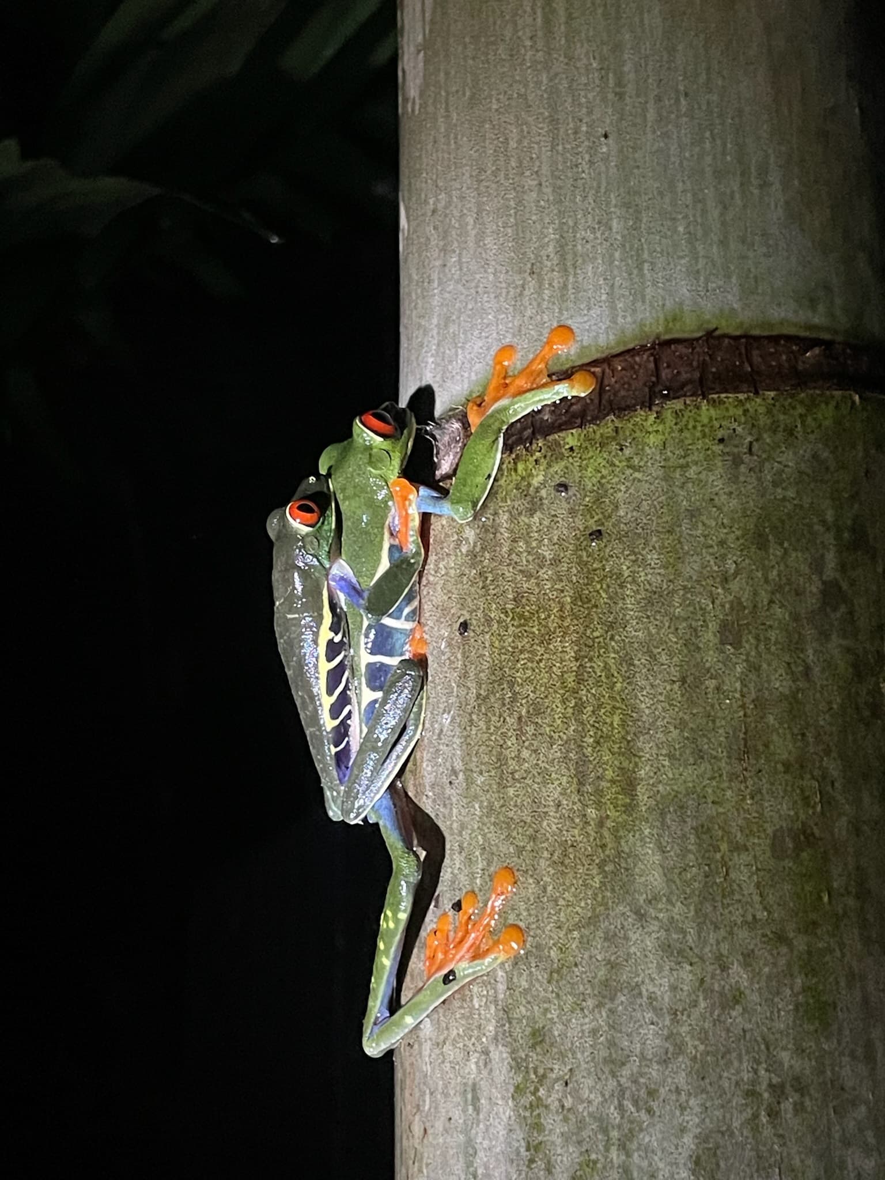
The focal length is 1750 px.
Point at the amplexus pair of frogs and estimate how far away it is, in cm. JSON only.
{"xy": [386, 657], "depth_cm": 26.5}
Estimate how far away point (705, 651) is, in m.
0.182
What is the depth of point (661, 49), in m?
0.203
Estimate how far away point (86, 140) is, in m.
0.368
